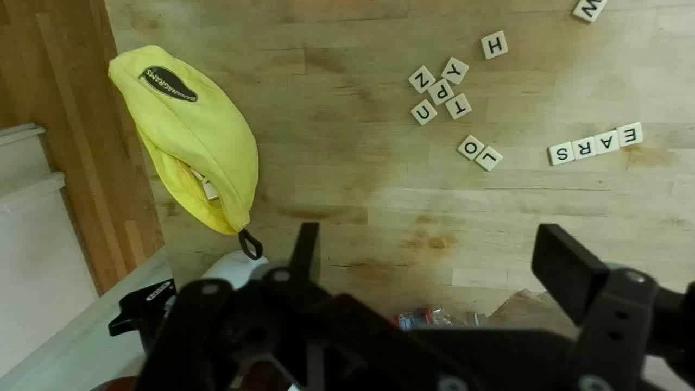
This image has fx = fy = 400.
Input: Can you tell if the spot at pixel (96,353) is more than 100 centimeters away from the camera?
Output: no
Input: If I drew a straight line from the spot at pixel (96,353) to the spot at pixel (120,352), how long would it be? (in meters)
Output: around 0.028 meters
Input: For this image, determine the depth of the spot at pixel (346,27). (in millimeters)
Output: around 366 millimeters
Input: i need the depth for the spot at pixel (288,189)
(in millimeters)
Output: around 443 millimeters
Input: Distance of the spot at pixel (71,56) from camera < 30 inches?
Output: no
